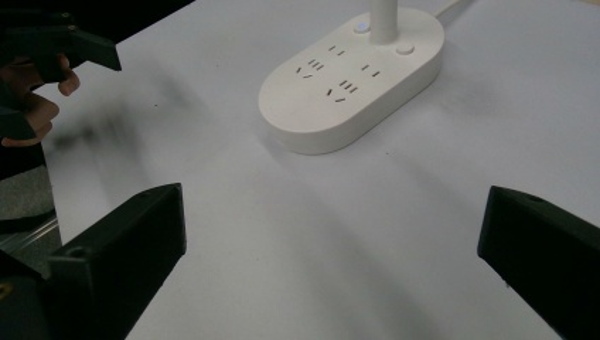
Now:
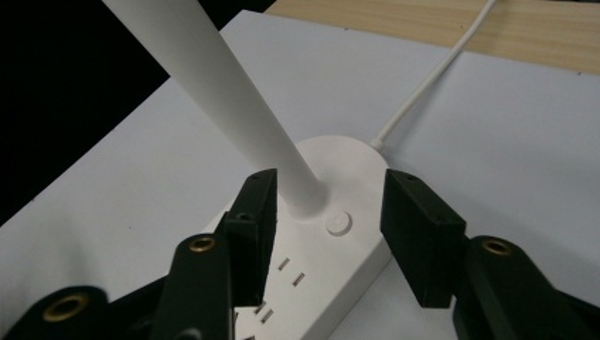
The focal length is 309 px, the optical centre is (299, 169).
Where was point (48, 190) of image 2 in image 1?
[130, 41]
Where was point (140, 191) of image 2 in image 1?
[225, 46]
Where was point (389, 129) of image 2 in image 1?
[440, 14]
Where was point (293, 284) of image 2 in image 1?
[372, 75]
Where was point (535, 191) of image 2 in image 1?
[529, 57]
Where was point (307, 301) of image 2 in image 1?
[381, 83]
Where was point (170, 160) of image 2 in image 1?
[251, 28]
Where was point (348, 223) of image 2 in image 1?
[412, 48]
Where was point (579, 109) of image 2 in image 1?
[569, 17]
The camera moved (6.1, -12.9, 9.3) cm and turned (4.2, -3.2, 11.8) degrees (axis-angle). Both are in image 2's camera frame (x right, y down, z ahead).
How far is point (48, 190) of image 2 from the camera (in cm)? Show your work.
Same point in image 1: (130, 41)
Lens distortion: small
Without the rotation = (130, 41) rotated by (-4.2, 3.2, -11.8) degrees = (136, 103)
Disparity in x = 136 - 48 = 88 px
Pixels from centre = 136 - 299 = -163 px
Depth = (focal length * move right - pixels from centre * move ahead) / disparity = (309 * 6.1 - (-163) * 9.3) / 88 = (1884.9 - (-1515.9)) / 88 = 3400.8 / 88 = 38.6 cm
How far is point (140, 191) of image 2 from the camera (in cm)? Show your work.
Same point in image 1: (225, 46)
Lens distortion: small
Without the rotation = (225, 46) rotated by (-4.2, 3.2, -11.8) degrees = (224, 88)
Disparity in y = 88 - 191 = -103 px
Pixels from centre = 88 - 169 = -81 px
Depth = (focal length * move down - pixels from centre * move ahead) / disparity = (309 * (-12.9) - (-81) * 9.3) / (-103) = (-3986.1 - (-753.3)) / (-103) = -3232.8 / (-103) = 31.4 cm
